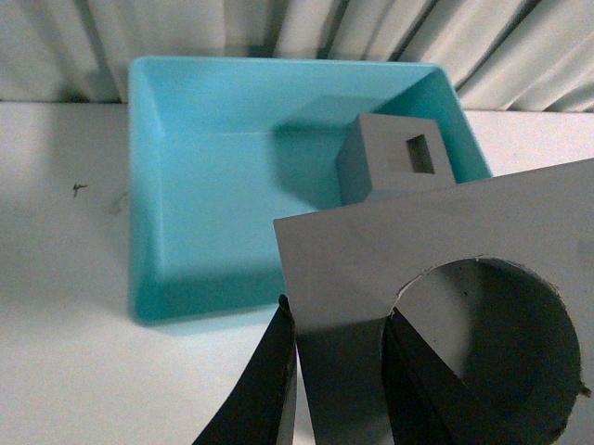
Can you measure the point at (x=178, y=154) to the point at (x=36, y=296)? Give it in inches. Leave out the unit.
7.4
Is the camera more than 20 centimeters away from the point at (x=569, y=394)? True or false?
false
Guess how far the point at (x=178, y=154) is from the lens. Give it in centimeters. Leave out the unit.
39.7
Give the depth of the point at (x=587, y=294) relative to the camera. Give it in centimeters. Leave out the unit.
9.2
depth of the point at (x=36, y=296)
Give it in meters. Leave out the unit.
0.317
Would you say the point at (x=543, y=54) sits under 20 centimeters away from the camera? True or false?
false
